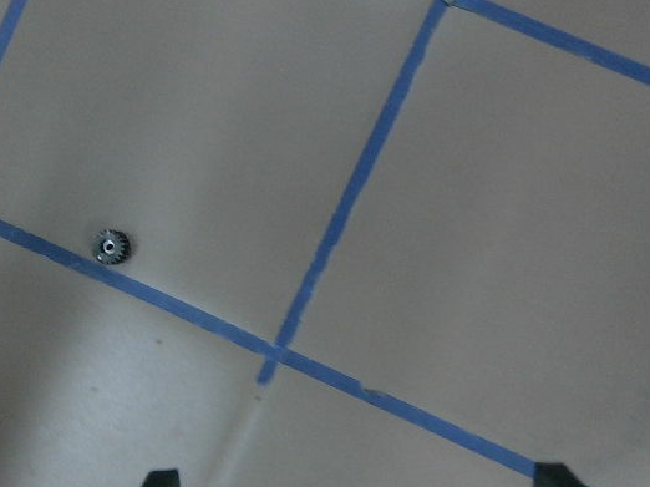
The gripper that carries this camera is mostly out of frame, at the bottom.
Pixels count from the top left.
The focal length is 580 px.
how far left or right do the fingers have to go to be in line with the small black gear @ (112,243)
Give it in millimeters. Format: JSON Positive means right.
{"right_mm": -136}
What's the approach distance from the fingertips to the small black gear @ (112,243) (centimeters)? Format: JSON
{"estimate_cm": 21.0}
